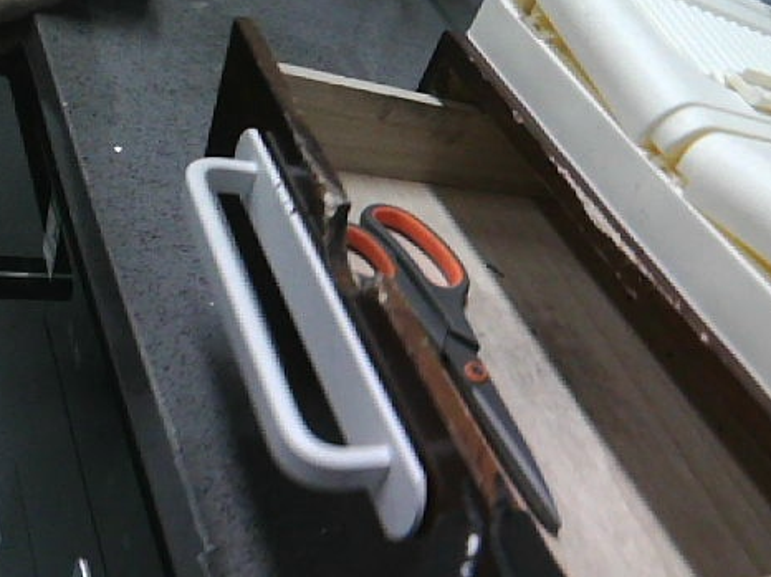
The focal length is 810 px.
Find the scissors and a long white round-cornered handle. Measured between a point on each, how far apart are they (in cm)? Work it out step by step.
Scissors: at (437, 306), depth ≈ 35.4 cm
Long white round-cornered handle: at (379, 463), depth ≈ 24.4 cm
Offset across the image ≈ 5.4 cm
Depth offset = 35.4 - 24.4 = 11.0 cm
Straight-line distance = √(offset across the image² + depth offset²) = √(5.4² + 11.0²) = 12.3 cm
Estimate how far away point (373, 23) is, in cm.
100.2
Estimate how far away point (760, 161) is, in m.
0.306
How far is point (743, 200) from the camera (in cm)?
30.1
